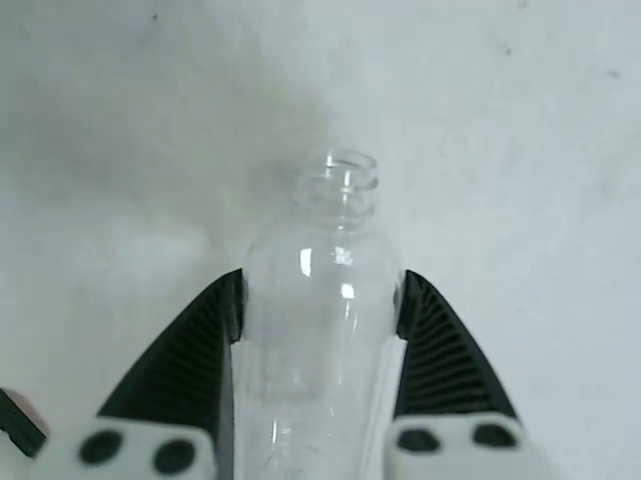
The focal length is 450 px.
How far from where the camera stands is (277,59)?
4.89 inches

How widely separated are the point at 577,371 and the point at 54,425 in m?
0.196

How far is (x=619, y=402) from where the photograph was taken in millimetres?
164

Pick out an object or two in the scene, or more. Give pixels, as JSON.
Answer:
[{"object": "uncapped bottle", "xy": [312, 301]}]

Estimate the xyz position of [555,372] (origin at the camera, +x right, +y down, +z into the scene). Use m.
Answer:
(0.079, 0.047, 0.160)

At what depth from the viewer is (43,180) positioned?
0.139 metres

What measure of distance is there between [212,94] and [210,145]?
0.047 ft

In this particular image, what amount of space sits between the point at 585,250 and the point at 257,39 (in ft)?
0.383

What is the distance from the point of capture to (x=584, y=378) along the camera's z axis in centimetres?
16.1

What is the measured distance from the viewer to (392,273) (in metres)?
0.142

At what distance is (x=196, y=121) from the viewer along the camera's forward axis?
0.131 meters

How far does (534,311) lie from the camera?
15.1cm

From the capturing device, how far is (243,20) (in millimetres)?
121

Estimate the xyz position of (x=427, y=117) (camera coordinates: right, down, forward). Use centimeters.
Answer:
(2.7, -3.5, 12.9)
